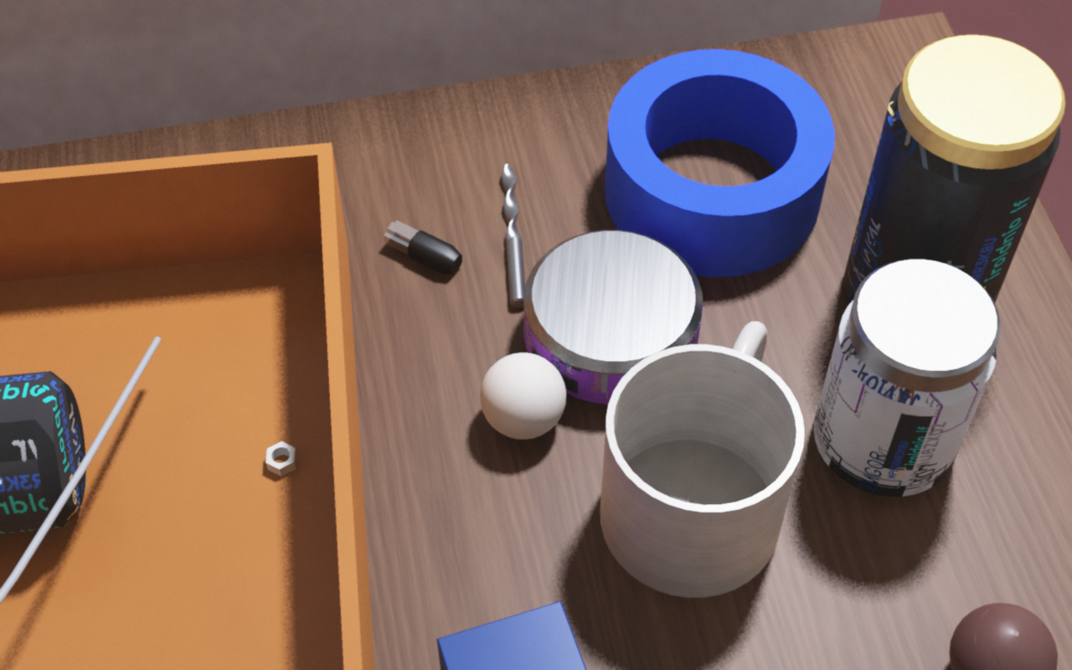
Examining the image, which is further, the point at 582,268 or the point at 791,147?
the point at 791,147

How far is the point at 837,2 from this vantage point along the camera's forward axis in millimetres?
1003

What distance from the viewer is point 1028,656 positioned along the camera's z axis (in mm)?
615

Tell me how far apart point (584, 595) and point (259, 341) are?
0.21 m

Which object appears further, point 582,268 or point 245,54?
point 245,54

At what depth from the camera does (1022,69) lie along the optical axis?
66.0 centimetres

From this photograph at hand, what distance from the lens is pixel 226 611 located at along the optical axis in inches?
26.29

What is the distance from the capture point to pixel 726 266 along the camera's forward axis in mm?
771

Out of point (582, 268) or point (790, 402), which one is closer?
point (790, 402)

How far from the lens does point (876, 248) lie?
714 mm

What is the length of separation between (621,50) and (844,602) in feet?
1.48

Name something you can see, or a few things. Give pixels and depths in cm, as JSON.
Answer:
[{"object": "can", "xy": [608, 308], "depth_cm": 72.2}]

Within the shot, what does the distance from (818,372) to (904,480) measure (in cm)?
8.0

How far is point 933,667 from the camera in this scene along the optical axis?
2.150ft

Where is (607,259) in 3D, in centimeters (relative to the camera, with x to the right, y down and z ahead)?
(3.4, -3.6, 74.0)

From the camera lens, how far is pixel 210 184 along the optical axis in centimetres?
73.3

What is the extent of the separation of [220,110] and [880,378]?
50.0cm

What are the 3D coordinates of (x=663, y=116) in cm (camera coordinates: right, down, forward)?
(6.7, -11.4, 80.3)
